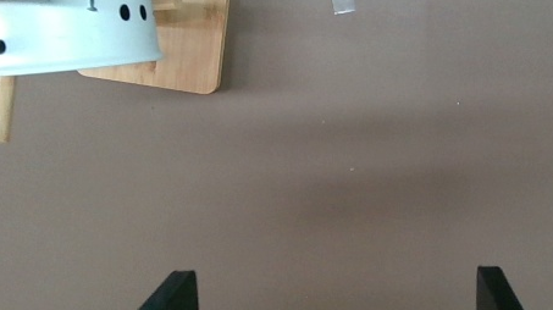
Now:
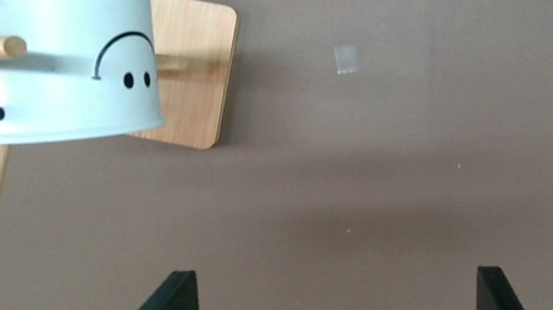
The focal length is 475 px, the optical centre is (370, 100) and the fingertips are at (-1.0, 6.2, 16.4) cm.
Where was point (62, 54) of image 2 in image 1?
out of view
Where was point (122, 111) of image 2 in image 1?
[121, 43]
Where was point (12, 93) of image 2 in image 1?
[11, 25]
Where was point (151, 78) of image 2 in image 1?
[147, 12]
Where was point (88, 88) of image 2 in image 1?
[85, 19]
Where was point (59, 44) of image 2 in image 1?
out of view
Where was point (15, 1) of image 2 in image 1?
out of view
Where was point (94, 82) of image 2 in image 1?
[90, 13]
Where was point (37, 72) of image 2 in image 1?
[33, 4]
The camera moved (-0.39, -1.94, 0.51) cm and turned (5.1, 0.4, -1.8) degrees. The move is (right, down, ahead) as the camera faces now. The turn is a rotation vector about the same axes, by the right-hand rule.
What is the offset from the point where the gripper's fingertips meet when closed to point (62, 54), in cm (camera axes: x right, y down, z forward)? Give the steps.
In image 1: out of view, so can't triangulate
Estimated depth ≈ 24.3 cm
Right of the camera ≈ -15.9 cm
Down from the camera ≈ -2.4 cm
Offset = (right, down, depth) - fingertips = (-15.9, -2.4, 24.3) - (-1.0, 6.2, 16.4) = (-14.9, -8.6, 7.9) cm
Is that point where the fingertips would close? no
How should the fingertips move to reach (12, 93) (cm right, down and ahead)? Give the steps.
In image 1: (11, 25)
Lens distortion: small
Without the rotation = (11, 25) rotated by (-5.1, -0.4, 1.8) degrees = (12, 56)
Parallax in y = 56 - 93 = -37 px
Pixels from centre = 56 - 100 = -44 px
Depth = (focal length · move down - pixels from centre · move ahead) / parallax = (475 · (-1.94) - (-44) · 0.51) / (-37) = (-921.5 - (-22.44)) / (-37) = -899.06 / (-37) = 24.3 cm
Right of the camera ≈ -18.5 cm
Down from the camera ≈ -0.4 cm
Offset = (right, down, depth) - fingertips = (-18.5, -0.4, 24.3) - (-1.0, 6.2, 16.4) = (-17.5, -6.6, 7.9) cm
Is that point where the fingertips would close? no
